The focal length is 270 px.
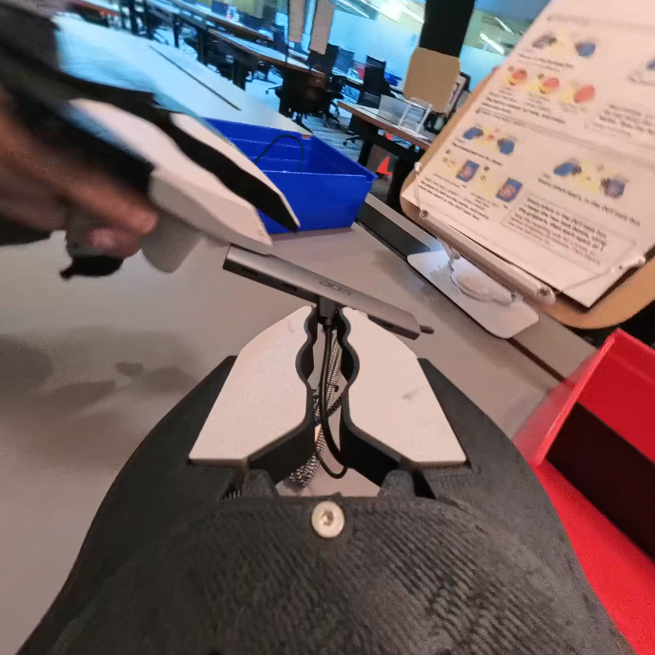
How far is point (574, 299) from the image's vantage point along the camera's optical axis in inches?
12.59

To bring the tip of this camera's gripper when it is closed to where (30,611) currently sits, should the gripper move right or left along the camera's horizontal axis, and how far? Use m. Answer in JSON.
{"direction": "left", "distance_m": 0.150}

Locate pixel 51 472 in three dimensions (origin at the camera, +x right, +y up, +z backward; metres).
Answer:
(-0.179, -0.094, -0.177)

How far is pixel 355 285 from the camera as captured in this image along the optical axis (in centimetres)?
42.0

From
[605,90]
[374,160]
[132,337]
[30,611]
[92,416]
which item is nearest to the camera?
[30,611]

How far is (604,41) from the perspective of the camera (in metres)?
0.327

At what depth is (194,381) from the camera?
0.246 meters

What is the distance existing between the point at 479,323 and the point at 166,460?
0.470 m

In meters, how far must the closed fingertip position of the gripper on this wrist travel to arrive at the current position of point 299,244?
0.348

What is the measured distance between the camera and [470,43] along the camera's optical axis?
4993 mm

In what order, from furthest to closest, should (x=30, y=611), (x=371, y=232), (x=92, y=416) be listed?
(x=371, y=232)
(x=92, y=416)
(x=30, y=611)

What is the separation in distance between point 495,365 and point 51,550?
450mm

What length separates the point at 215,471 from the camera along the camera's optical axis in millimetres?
62

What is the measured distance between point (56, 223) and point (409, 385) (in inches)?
8.26

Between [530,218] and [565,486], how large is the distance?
307 millimetres

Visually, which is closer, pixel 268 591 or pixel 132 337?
pixel 268 591

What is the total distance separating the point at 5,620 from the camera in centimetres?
13.5

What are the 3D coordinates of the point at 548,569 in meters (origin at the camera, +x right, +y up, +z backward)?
(0.038, -0.042, -0.047)

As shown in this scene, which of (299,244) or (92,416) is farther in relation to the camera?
(299,244)

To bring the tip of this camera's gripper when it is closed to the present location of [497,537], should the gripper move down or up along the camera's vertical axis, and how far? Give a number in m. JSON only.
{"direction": "down", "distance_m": 0.045}

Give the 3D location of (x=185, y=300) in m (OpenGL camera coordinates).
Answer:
(-0.160, 0.030, -0.309)

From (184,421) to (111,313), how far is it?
269mm

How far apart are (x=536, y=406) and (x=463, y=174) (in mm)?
328

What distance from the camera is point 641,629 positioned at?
0.201m

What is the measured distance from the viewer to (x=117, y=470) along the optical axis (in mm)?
187

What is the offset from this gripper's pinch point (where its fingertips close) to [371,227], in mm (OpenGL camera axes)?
(94, 206, -443)
